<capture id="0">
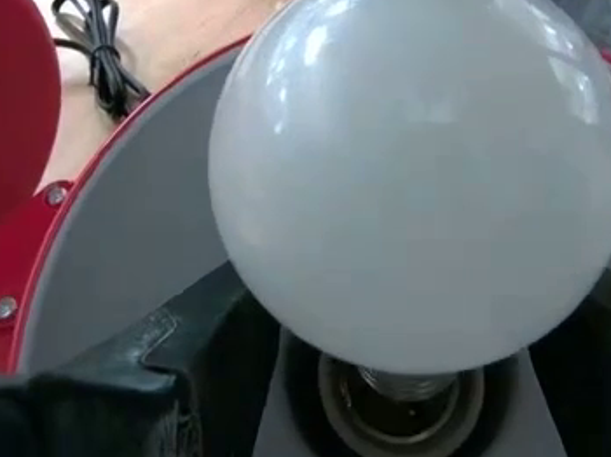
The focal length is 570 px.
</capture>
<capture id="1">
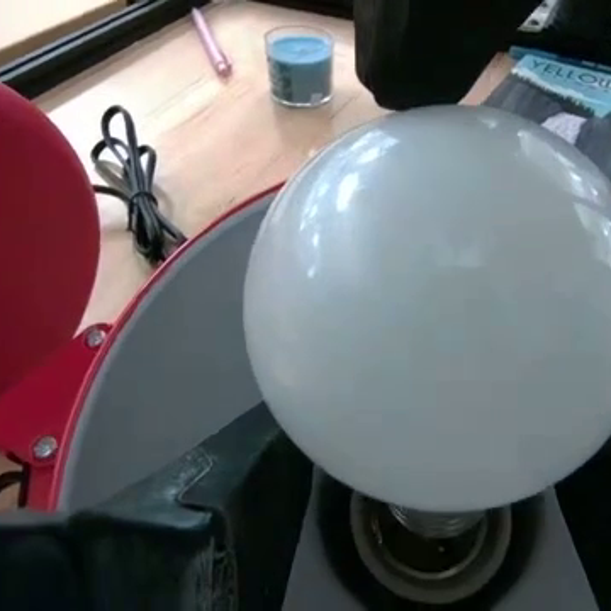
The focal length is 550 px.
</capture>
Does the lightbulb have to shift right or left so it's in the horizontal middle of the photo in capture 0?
Left

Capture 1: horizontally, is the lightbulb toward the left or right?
Right

